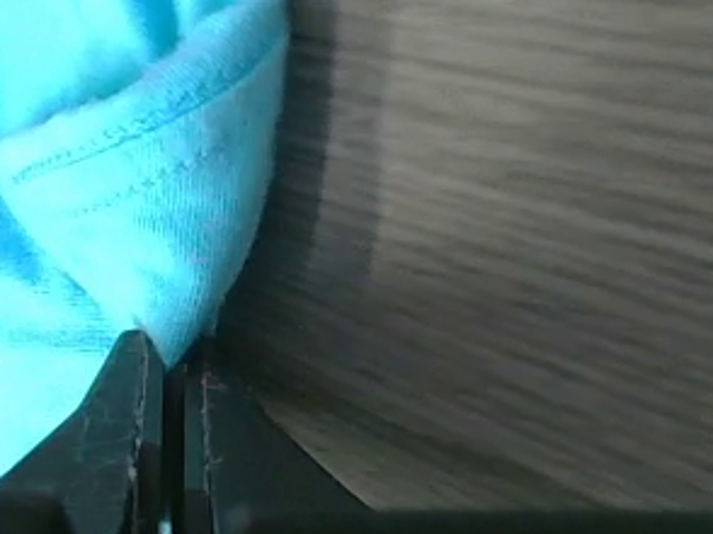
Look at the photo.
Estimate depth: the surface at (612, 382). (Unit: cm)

Along the camera's viewing axis, the surface at (612, 382) is 11.7cm out.

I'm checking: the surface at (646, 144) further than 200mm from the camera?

no

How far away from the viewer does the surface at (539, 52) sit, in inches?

The surface at (539, 52) has a depth from the camera of 4.5in.

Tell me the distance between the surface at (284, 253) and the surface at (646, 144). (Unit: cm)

From the surface at (284, 253) to the surface at (646, 144) it is 5.3cm.

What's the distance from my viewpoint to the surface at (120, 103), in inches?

In this image, the depth of the surface at (120, 103) is roughly 4.9in.

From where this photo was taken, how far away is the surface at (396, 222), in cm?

Relative to the camera, the surface at (396, 222) sits at a depth of 12.9cm.

